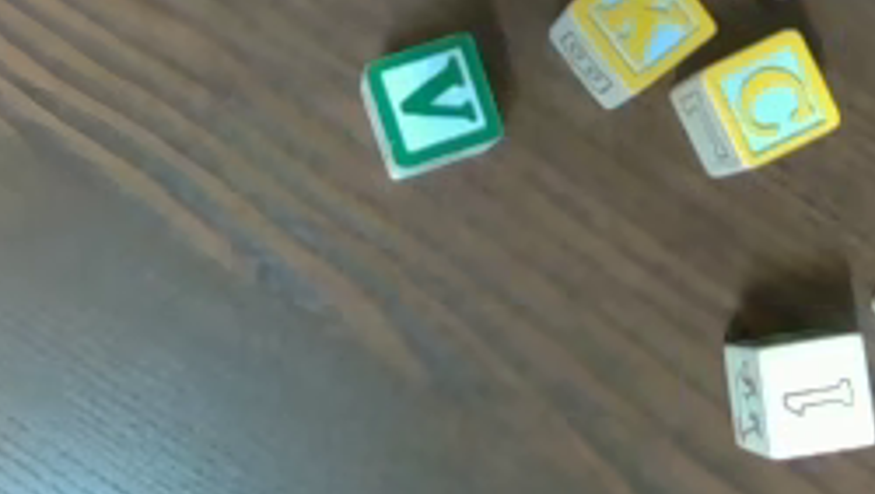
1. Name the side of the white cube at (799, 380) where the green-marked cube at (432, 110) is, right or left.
Left.
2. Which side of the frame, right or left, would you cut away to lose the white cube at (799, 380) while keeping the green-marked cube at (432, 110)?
Right.
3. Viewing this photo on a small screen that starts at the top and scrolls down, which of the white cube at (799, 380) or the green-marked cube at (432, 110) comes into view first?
The green-marked cube.
